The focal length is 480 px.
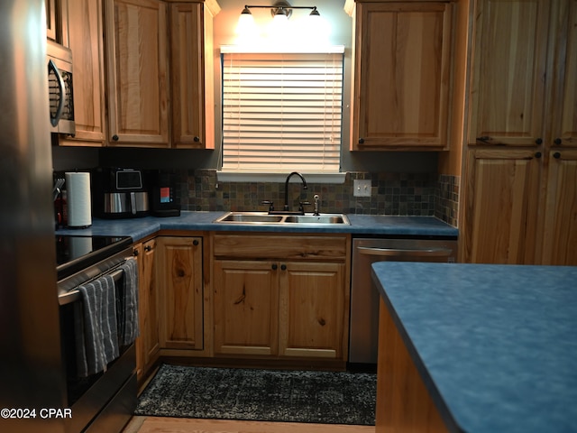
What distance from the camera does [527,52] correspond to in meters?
2.54

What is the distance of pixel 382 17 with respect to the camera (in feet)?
9.26

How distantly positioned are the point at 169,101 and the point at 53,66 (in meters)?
0.99

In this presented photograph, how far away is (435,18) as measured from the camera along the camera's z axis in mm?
2805

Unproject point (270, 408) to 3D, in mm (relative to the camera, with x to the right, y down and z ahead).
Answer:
(-94, 974, 2416)

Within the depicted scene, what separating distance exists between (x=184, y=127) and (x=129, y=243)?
1026 mm

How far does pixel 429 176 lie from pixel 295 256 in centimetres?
115

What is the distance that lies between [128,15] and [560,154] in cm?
254

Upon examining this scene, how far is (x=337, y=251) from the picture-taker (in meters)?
2.75

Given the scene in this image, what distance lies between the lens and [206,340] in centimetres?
284

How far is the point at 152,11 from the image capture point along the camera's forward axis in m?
2.84

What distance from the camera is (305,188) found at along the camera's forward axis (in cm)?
324

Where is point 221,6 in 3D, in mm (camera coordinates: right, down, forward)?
(-460, -1436, 3256)

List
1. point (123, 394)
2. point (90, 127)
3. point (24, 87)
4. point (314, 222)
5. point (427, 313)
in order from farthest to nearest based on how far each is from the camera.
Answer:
point (314, 222) > point (90, 127) > point (123, 394) > point (24, 87) > point (427, 313)

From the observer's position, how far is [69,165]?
2922mm

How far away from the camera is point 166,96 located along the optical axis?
2.93 metres

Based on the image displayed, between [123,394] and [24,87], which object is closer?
[24,87]

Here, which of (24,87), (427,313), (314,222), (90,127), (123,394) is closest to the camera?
(427,313)

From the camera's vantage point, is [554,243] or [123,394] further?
[554,243]

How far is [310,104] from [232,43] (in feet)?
2.22

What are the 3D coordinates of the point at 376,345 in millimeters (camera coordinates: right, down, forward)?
(518, 762, 2799)

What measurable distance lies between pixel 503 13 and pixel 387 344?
2033 millimetres

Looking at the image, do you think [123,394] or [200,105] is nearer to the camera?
[123,394]
